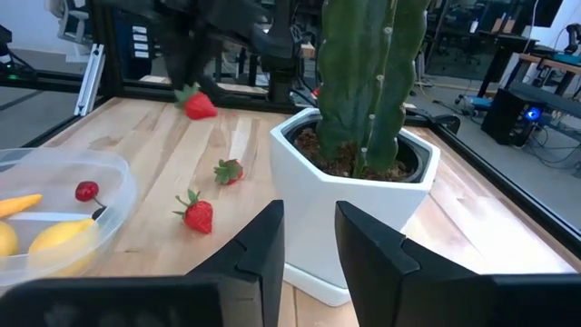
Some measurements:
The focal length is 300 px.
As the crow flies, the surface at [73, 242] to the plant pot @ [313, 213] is 0.19 m.
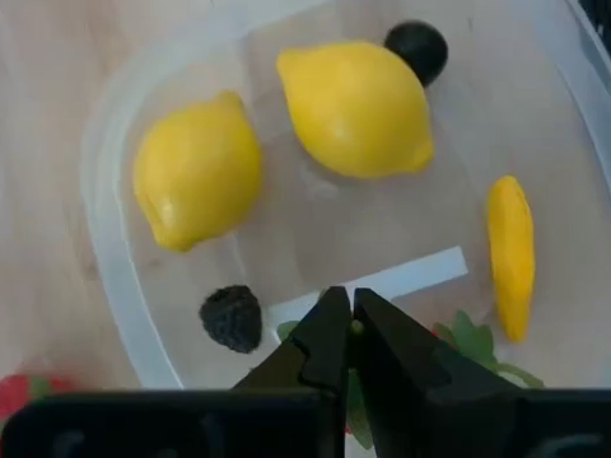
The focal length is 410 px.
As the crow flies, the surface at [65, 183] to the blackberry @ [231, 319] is 0.10 m.
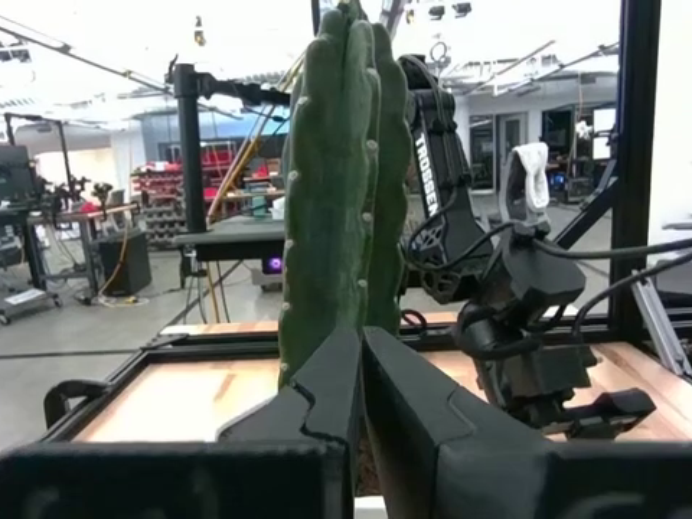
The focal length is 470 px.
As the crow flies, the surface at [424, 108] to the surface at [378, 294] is 0.35 m.
